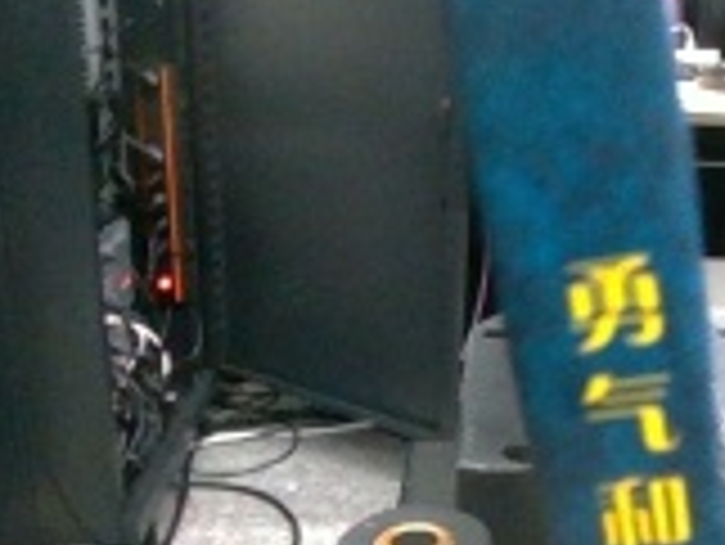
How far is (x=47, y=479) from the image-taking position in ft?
4.855

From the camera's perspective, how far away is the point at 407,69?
1561 mm

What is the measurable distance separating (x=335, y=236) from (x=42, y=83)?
23.07 inches

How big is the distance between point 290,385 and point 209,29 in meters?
0.679

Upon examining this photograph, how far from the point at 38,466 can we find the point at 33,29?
23.87 inches

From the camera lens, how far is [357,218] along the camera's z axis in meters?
1.709

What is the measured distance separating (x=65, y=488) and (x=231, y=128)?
28.65 inches

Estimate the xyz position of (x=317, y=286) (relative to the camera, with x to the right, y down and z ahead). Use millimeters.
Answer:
(-75, 27, 1822)

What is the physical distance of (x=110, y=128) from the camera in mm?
1834

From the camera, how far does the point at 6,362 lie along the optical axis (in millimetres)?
1416

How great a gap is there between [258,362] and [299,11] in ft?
2.274

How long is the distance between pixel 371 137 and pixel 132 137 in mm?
482

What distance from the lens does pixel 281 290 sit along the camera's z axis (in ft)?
6.211

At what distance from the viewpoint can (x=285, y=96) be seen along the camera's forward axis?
1.762 metres

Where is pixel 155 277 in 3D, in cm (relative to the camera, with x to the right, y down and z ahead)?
(-38.0, 1.3, 192.5)

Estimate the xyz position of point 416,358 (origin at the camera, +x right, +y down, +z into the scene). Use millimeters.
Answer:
(99, 150, 1691)

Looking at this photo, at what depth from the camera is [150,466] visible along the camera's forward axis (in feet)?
5.516

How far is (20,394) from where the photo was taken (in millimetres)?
1434
